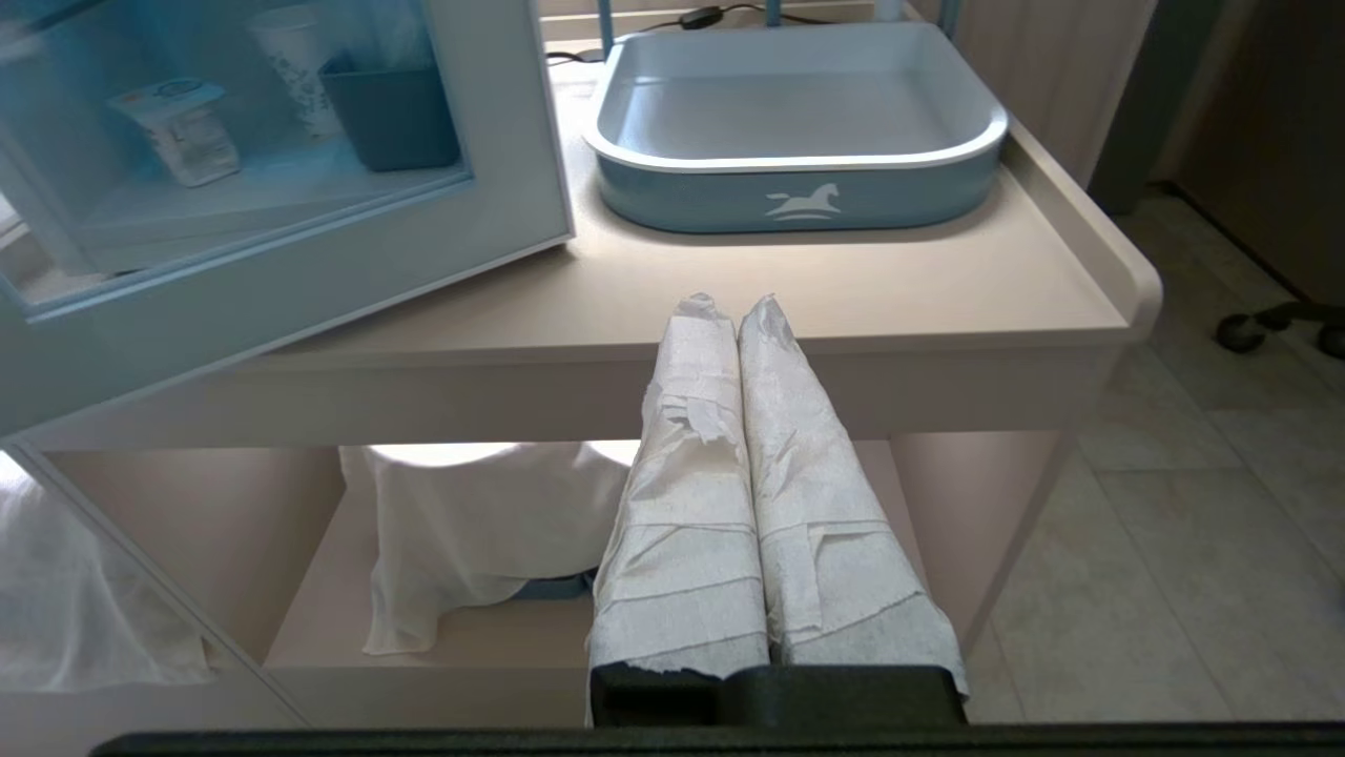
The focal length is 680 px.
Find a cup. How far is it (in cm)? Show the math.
Position in the image: (177, 127)
Edges: (163, 82), (186, 186)
Span in the image = sqrt((186 - 163)^2 + (186 - 82)^2) = 107 px
Physical span: about 7.5 cm
Distance from the camera = focal length * physical span / span in the image = 680 * 7.5 / 107 = 47.7 cm
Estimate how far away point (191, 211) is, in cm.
50.3
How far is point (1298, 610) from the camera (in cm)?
120.9
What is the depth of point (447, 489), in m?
0.725
